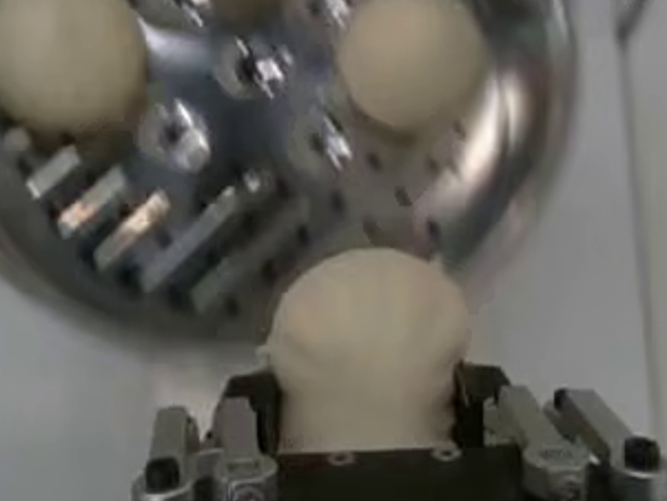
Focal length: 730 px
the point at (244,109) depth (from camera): 0.368 m.
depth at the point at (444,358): 0.229 m.
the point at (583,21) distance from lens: 0.576 m.
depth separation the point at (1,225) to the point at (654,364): 0.235 m.
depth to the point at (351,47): 0.363 m.
